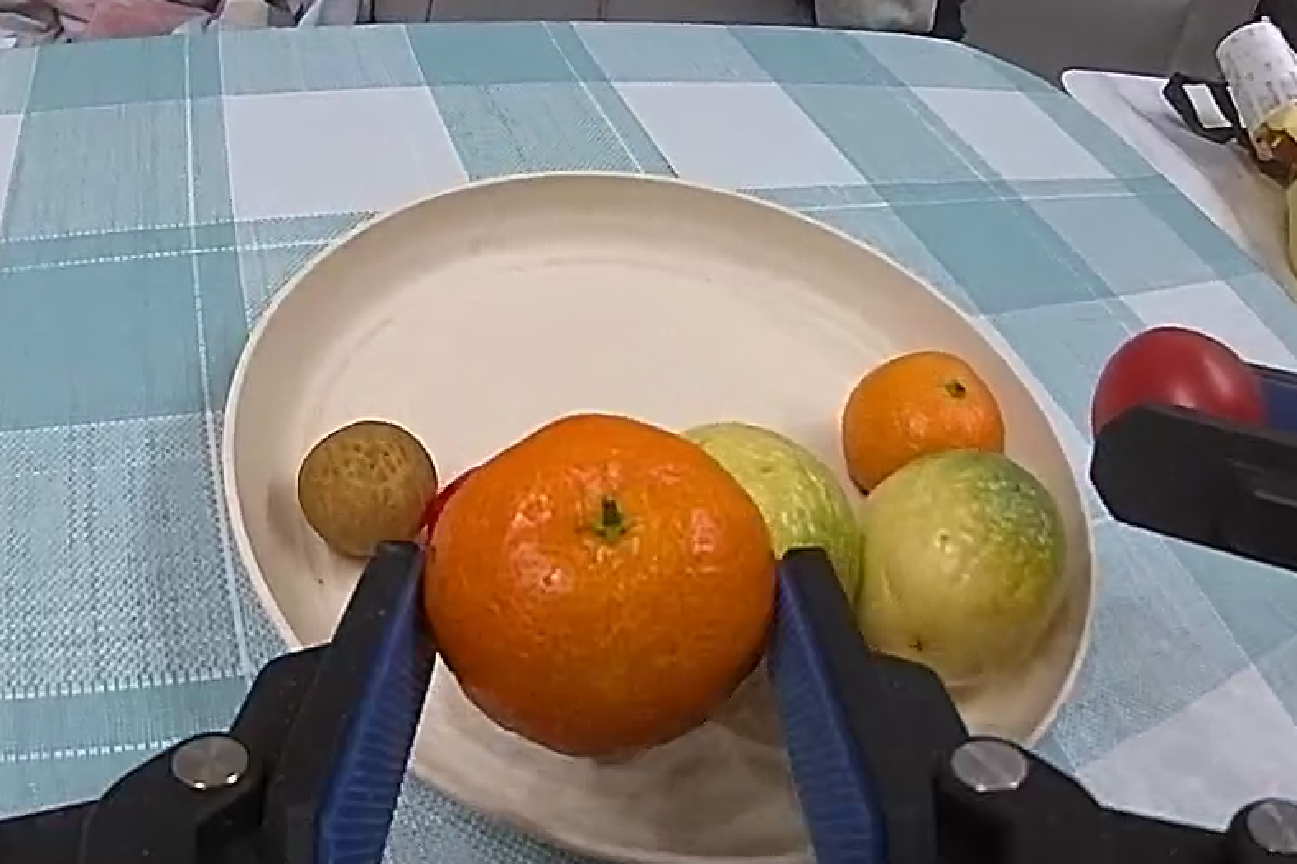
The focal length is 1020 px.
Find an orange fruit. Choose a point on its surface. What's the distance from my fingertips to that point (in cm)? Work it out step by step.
Where the fingertips would meet: at (595, 574), depth ≈ 13.1 cm
Orange fruit: at (595, 565), depth ≈ 11.3 cm
Forward = object depth - fingertip depth = 11.3 - 13.1 = -1.8 cm
Right of the fingertips ≈ 0.0 cm
Down from the fingertips ≈ -0.6 cm
Distance = √(forward² + right² + down²) = √((-1.8)² + 0.0² + (-0.6)²) = 1.9 cm
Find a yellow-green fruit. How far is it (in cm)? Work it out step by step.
Position in the image: (366, 483)
Edge pixels: (302, 512), (432, 461)
Size in the image = √((432 - 302)² + (512 - 461)²) = 140 px
Physical size ≈ 3.3 cm
Distance = focal length · physical size / size in the image = 1020 · 3.3 / 140 = 24.0 cm
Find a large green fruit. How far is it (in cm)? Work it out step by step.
Position in the image: (787, 483)
Edge pixels: (737, 424), (858, 586)
Size in the image = √((858 - 737)² + (586 - 424)²) = 202 px
Physical size ≈ 4.6 cm
Distance = focal length · physical size / size in the image = 1020 · 4.6 / 202 = 23.2 cm
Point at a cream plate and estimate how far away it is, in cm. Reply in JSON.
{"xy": [484, 311], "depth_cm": 31.0}
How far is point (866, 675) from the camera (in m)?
0.09
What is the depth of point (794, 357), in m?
0.32
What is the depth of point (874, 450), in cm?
27.2
